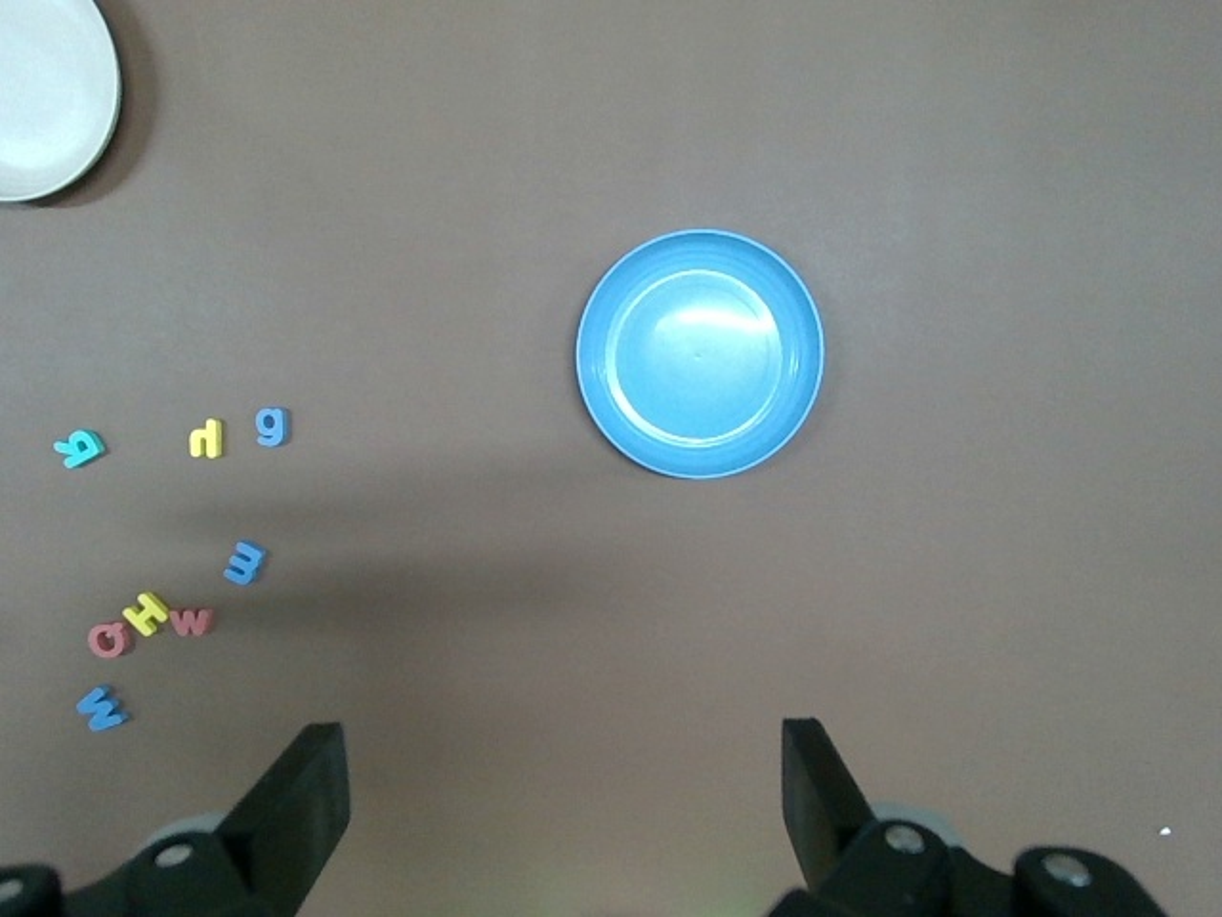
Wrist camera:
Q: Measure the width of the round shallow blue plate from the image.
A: 20 cm
